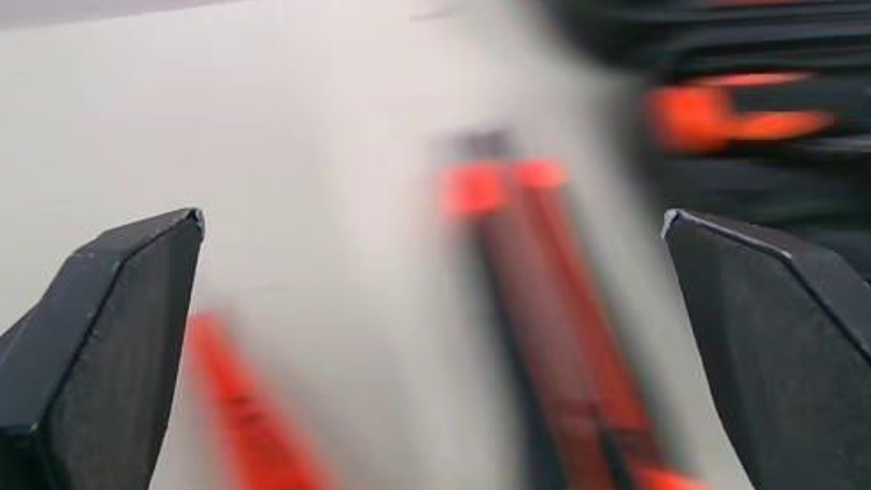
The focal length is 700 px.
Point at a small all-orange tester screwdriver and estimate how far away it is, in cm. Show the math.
Position in the image: (260, 462)
Opposite edges: (229, 480), (299, 442)
Size in pixels = √((299 − 229)² + (480 − 442)²) = 80 px
Physical size ≈ 1.6 cm
Depth = focal length × physical size ÷ size in pixels = 700 × 1.6 ÷ 80 = 14.0 cm
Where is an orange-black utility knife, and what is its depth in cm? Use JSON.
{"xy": [557, 372], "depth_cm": 16.4}
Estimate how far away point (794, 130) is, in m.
0.208
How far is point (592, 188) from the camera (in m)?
0.206
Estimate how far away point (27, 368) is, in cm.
6.3
